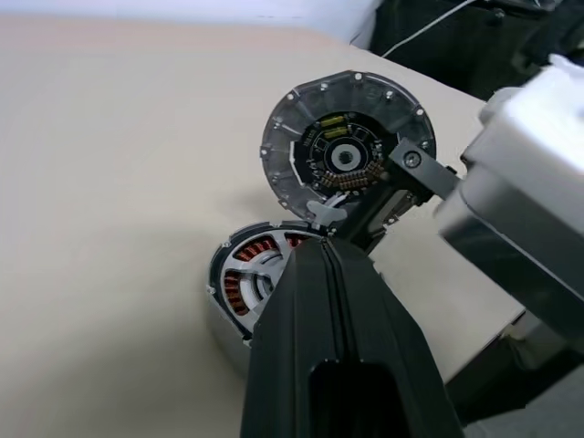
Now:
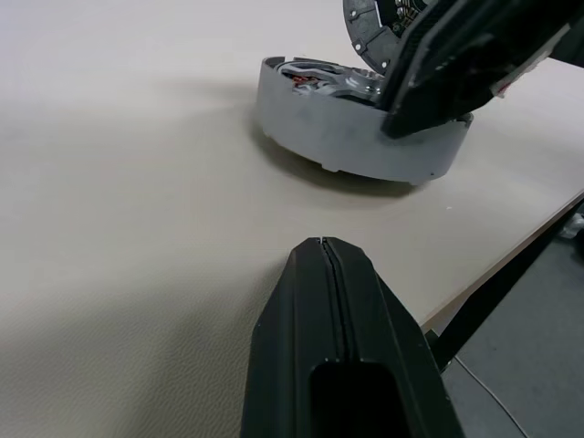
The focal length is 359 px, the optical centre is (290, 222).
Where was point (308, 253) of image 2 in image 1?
on the gripper
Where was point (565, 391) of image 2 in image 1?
out of view
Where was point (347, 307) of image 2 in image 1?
on the gripper
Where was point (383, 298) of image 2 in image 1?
on the gripper
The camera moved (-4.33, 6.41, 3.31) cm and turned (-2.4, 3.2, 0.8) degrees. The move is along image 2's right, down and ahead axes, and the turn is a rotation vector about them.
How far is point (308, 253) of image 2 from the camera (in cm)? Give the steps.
Same point in image 1: it moves with the camera, so can't triangulate
Depth ≈ 8.6 cm
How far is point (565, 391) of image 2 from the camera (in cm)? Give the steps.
Same point in image 1: out of view, so can't triangulate
Depth ≈ 86.0 cm
